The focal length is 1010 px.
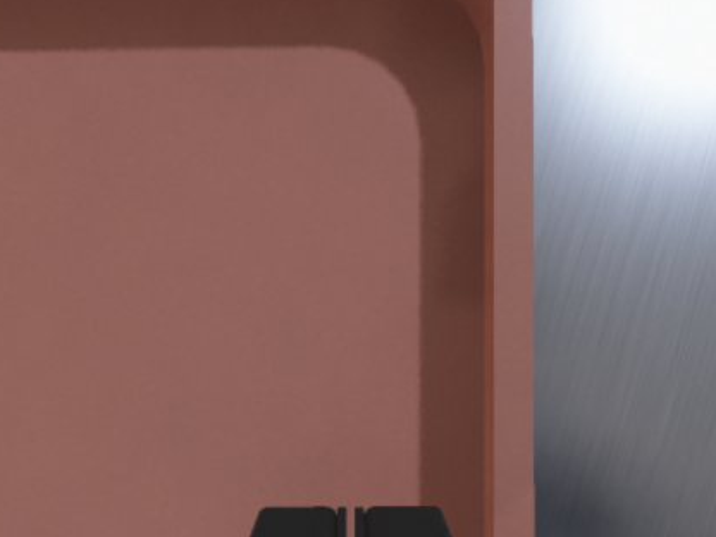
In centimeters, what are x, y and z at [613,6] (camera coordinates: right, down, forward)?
(4.1, -4.3, 16.4)

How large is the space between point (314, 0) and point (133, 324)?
0.06 meters

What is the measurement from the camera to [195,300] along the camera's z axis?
0.541 ft

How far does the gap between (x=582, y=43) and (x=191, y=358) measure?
3.21 inches

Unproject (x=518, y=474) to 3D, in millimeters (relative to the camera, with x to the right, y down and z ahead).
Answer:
(20, 26, 126)

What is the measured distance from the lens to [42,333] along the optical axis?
16.7 centimetres

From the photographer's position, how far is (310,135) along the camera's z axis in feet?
0.54

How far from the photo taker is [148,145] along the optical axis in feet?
0.55

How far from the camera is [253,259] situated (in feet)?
0.54

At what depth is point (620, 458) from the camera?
0.527 ft

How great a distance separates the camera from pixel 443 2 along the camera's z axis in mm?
163

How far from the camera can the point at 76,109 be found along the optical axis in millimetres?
168
